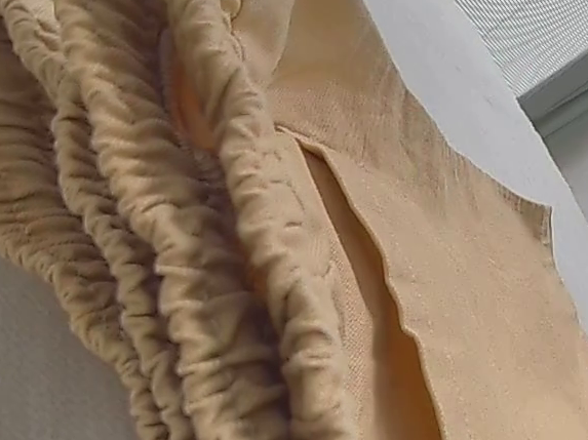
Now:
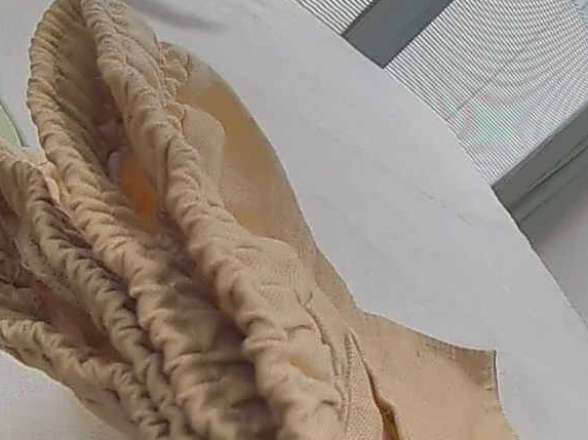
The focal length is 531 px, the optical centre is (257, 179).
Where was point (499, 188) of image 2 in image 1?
[521, 101]
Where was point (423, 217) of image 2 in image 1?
[451, 79]
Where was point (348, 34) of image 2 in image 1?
out of view
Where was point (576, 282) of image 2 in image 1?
out of view
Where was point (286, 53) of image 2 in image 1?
out of view
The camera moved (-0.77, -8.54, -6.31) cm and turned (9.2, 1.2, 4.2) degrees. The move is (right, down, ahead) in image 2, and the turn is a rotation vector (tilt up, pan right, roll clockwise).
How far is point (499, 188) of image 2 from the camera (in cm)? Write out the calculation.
Same point in image 1: (521, 101)
Lens distortion: too large to triangulate
Estimated depth ≈ 202.7 cm
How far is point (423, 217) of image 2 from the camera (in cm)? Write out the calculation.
Same point in image 1: (451, 79)
Lens distortion: too large to triangulate
Estimated depth ≈ 67.6 cm
